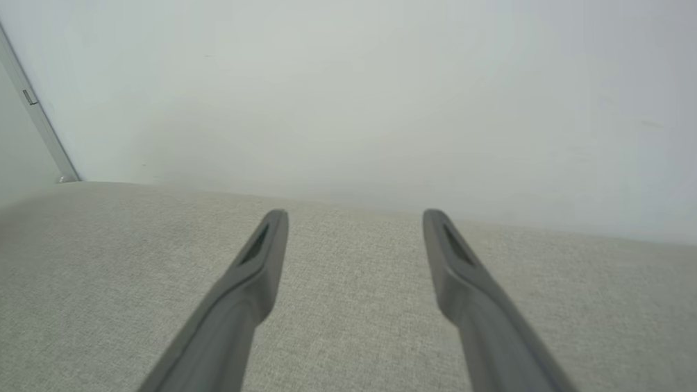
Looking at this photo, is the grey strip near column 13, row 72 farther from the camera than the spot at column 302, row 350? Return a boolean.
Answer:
True
